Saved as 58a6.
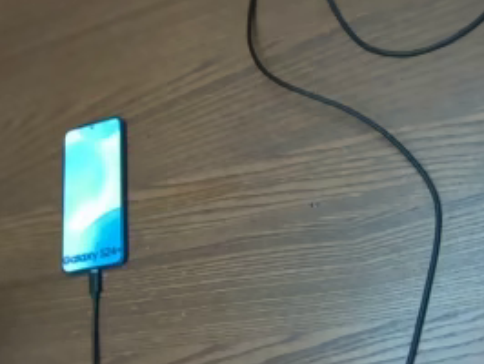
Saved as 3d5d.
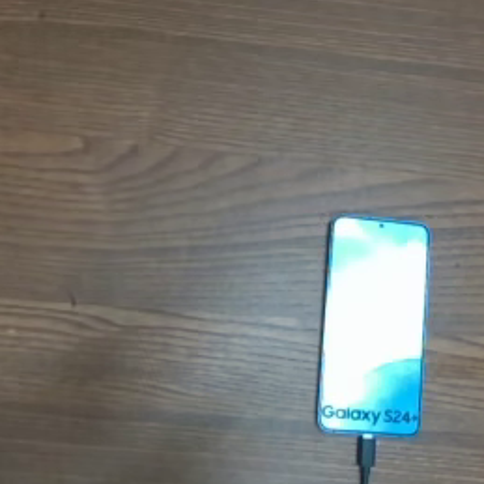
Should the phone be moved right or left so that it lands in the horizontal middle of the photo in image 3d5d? Left
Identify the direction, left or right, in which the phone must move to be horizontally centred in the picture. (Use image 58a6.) Right
